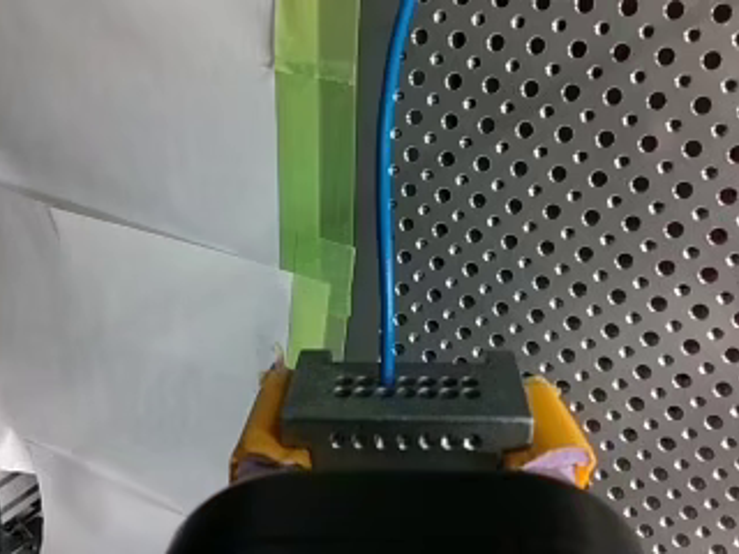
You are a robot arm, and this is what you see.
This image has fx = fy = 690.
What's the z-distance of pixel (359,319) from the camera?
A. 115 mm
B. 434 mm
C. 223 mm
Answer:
B
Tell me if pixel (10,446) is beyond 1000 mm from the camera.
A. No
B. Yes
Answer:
A
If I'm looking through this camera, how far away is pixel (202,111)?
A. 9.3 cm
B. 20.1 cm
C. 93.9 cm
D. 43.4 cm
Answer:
D
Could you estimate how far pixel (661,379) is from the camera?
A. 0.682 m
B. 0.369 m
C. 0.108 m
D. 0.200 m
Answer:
B
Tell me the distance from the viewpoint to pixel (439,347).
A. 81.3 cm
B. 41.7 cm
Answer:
B
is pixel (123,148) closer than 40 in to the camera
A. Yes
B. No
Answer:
A
